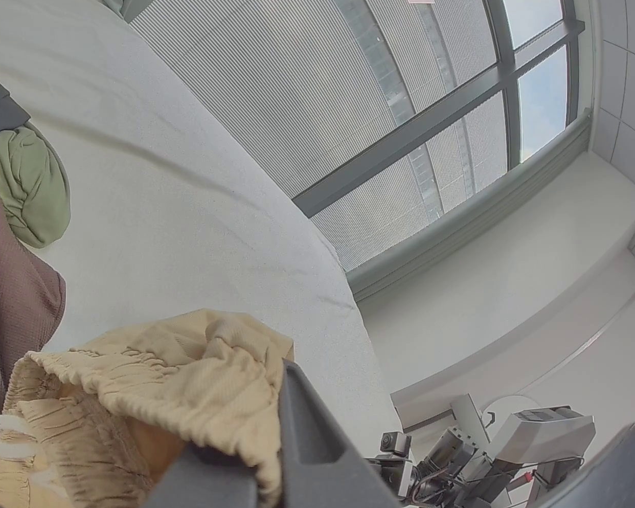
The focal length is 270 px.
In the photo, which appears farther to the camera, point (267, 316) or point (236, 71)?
point (236, 71)

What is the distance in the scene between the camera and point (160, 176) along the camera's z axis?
0.415m

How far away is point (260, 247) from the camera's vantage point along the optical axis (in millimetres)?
685

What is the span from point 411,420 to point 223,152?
7.975 feet

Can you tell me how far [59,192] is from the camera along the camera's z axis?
180 millimetres

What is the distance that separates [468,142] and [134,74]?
6.013ft

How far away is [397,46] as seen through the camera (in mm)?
1079

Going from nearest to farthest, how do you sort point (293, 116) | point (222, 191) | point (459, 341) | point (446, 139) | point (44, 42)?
point (44, 42) < point (222, 191) < point (293, 116) < point (446, 139) < point (459, 341)

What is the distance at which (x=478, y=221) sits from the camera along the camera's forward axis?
76.91 inches

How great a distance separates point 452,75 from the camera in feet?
4.225

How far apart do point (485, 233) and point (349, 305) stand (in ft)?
4.929

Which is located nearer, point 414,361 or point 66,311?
point 66,311

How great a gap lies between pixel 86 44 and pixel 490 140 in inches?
84.82

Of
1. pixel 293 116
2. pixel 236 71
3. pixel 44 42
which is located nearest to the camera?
pixel 44 42

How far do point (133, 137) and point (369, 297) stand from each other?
6.643 ft

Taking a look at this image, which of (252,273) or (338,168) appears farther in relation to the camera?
(338,168)

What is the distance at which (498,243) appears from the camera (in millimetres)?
1995

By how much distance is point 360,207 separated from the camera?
5.308ft

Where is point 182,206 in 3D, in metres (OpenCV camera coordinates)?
(-0.247, -0.085, 0.441)

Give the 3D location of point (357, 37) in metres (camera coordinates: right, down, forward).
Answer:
(0.229, -0.977, 0.998)

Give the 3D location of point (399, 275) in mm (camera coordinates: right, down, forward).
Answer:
(642, 176, 2089)

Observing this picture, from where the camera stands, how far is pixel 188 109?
2.336 ft

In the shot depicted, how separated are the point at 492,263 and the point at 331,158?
152.7 centimetres
